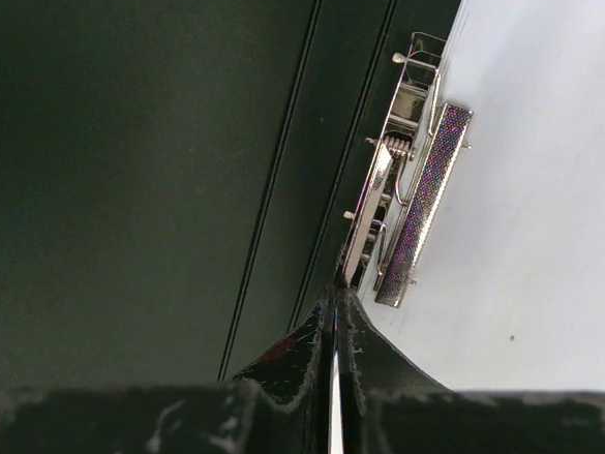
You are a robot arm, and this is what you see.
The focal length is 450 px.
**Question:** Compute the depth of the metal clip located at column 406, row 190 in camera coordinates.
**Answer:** It's about 5.6 inches away.

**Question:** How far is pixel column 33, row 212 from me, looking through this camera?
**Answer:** Its depth is about 6.0 inches.

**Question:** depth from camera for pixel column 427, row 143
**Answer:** 5.3 inches from the camera.

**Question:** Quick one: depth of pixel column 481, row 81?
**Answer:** 5.0 inches or so.

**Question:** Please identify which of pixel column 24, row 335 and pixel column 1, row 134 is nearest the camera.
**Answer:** Pixel column 1, row 134 is closer.

